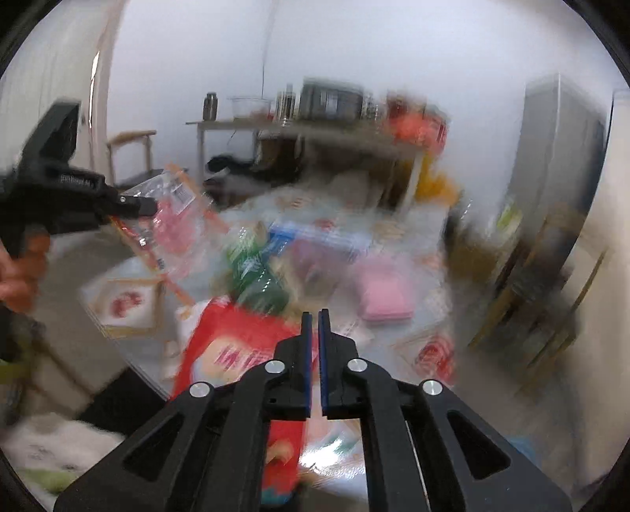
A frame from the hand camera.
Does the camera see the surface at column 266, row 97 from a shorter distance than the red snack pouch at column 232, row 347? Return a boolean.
False
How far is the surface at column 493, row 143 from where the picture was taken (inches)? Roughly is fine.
I'd estimate 57in.
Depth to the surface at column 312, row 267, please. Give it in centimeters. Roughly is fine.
Depth: 34cm.
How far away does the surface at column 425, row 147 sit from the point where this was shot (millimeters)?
Around 712mm.
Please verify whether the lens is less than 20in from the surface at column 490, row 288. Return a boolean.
False
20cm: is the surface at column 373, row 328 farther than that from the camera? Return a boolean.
True
